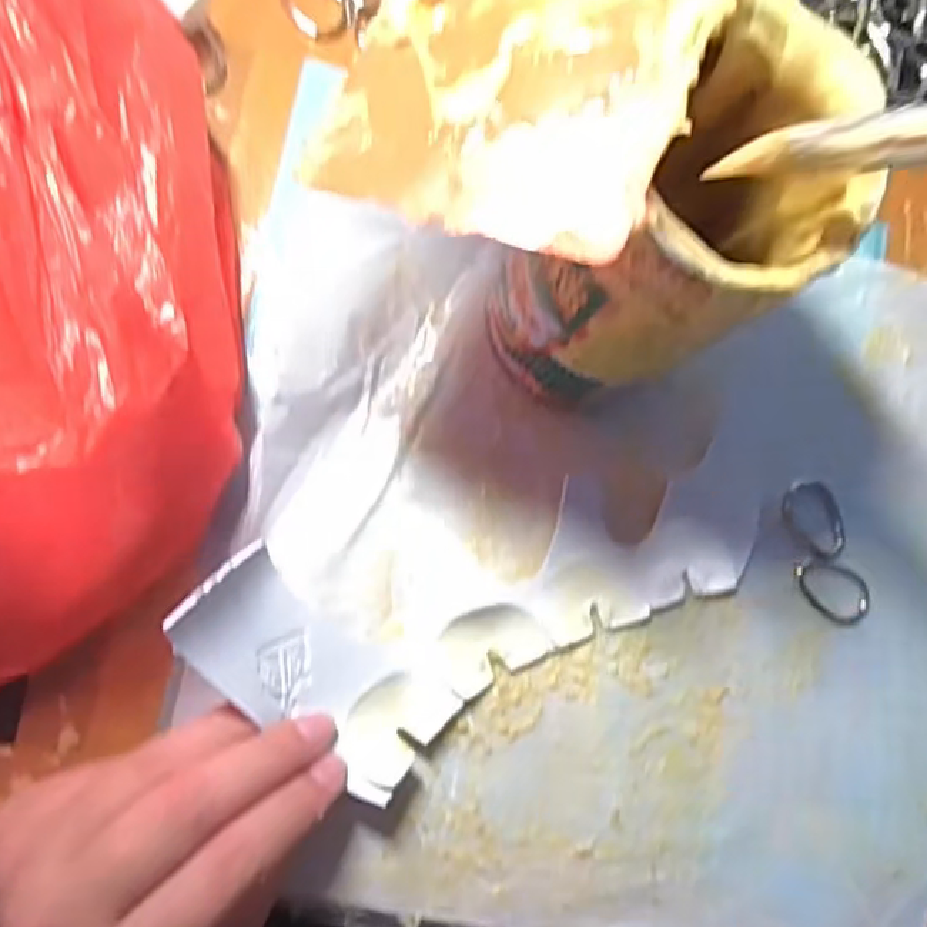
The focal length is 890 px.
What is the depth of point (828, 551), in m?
0.313
